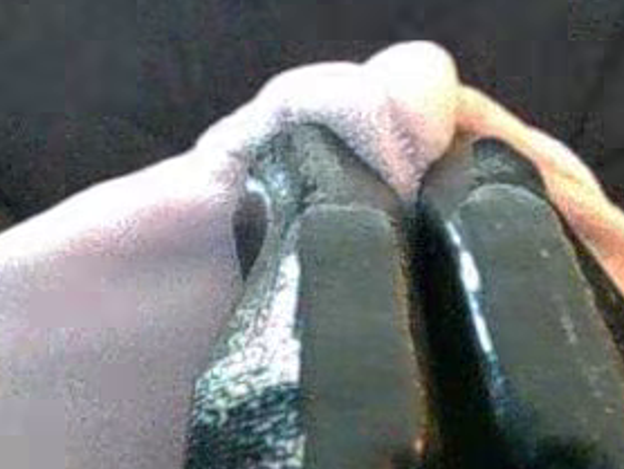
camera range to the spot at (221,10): 23.1 inches
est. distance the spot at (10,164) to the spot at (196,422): 24.5 inches
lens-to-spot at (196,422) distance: 2.4 inches
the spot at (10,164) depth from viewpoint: 25.3 inches
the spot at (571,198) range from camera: 4.3 inches
